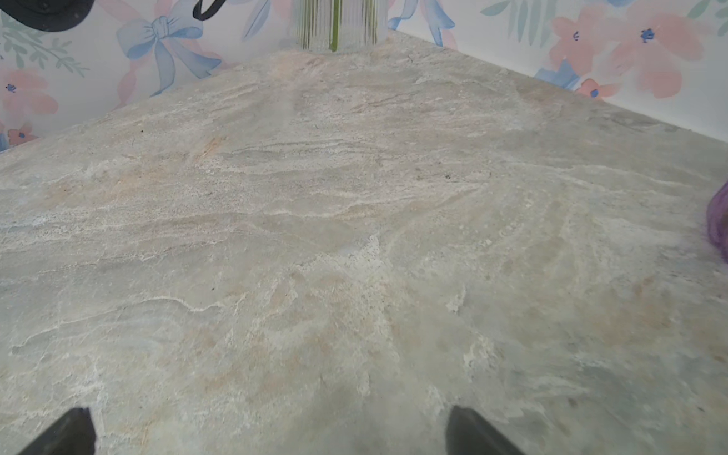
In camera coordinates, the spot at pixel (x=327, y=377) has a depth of 24.9 centimetres.
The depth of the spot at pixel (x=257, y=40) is 65.6 centimetres.
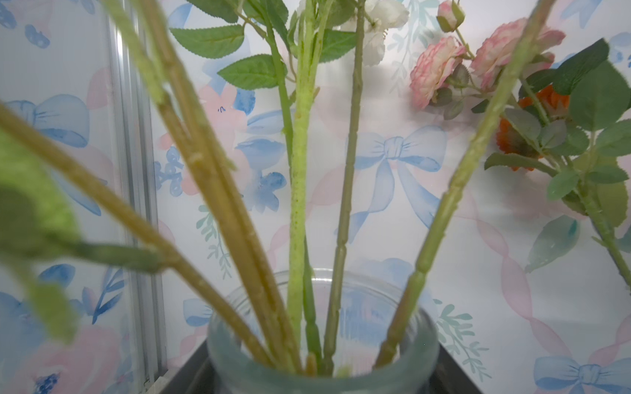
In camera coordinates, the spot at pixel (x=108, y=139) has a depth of 37.3 centimetres.
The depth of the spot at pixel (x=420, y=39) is 33.8 centimetres.
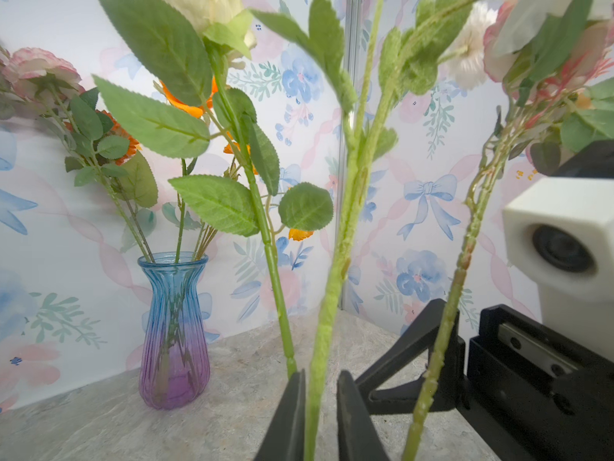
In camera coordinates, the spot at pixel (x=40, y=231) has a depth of 44.4 centimetres.
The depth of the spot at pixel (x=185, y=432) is 37.4 centimetres.
